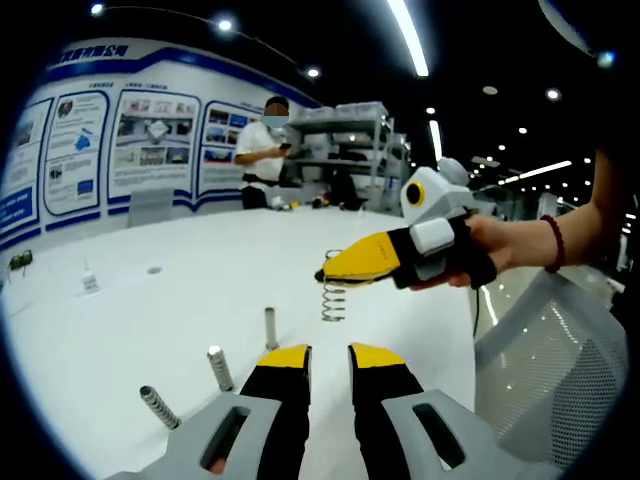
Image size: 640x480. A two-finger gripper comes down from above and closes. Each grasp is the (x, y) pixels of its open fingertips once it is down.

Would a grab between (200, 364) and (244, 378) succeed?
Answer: Yes

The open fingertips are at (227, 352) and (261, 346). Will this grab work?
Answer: No

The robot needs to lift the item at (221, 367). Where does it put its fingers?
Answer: [[203, 375], [239, 367]]

